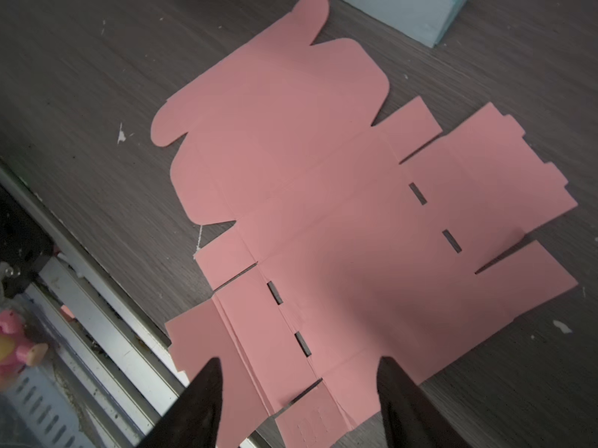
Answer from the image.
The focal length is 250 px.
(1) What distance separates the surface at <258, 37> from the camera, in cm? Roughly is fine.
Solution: The surface at <258, 37> sits about 25 cm away.
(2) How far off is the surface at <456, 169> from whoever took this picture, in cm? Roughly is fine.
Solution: Somewhere near 21 cm.
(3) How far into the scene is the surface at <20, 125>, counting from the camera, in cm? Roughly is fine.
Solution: 28 cm.
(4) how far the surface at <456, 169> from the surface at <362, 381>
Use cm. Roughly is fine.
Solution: 18 cm
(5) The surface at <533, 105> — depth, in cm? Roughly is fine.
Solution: The depth is 21 cm.
